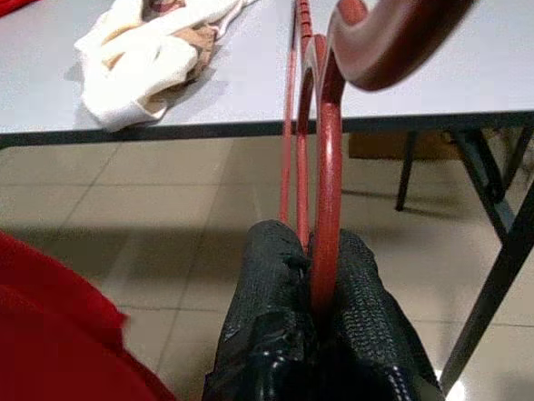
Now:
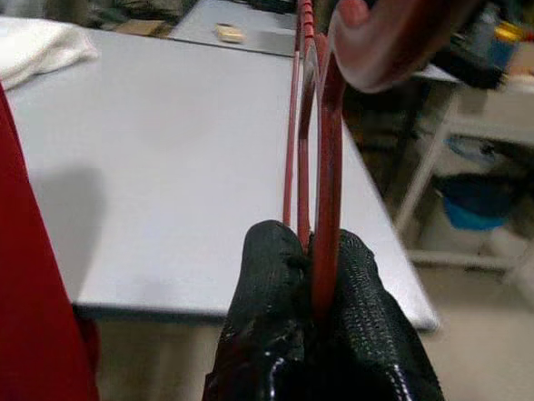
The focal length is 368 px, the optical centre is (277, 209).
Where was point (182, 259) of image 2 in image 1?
[471, 81]
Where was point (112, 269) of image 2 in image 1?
[423, 91]
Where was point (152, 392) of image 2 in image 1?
hidden
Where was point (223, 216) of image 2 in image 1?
[480, 56]
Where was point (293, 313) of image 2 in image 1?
on the gripper
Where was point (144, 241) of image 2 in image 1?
[431, 76]
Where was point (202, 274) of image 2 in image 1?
[495, 86]
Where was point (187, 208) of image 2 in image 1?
[445, 56]
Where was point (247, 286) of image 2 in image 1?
on the gripper
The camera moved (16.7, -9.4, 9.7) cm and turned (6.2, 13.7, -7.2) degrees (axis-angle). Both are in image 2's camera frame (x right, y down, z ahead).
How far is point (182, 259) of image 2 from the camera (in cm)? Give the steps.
In image 1: (471, 81)
Lens distortion: small
Corrected for the turn = (471, 81) rotated by (-6.2, -13.7, 7.2) degrees = (376, 151)
Shift in x = 376 − 182 = 194 px
Pixels from centre = 376 − 277 = 99 px
Depth = (focal length × move right − pixels from centre × move ahead) / shift = (368 × 16.7 − 99 × 9.7) / 194 = (6145.6 − 960.3) / 194 = 5185.3 / 194 = 26.7 cm
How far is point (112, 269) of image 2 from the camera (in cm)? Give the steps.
In image 1: (423, 91)
Lens distortion: small
Corrected for the turn = (423, 91) rotated by (-6.2, -13.7, 7.2) degrees = (336, 152)
Shift in x = 336 − 112 = 224 px
Pixels from centre = 336 − 277 = 59 px
Depth = (focal length × move right − pixels from centre × move ahead) / shift = (368 × 16.7 − 59 × 9.7) / 224 = (6145.6 − 572.3) / 224 = 5573.3 / 224 = 24.9 cm
